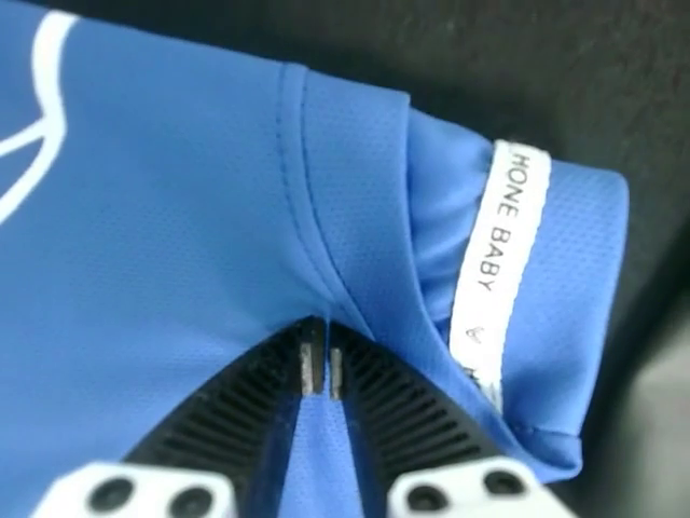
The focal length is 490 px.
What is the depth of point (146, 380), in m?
0.128
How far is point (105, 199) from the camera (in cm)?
11.8
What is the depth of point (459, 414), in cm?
9.3
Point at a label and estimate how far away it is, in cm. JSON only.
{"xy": [491, 275], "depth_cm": 11.4}
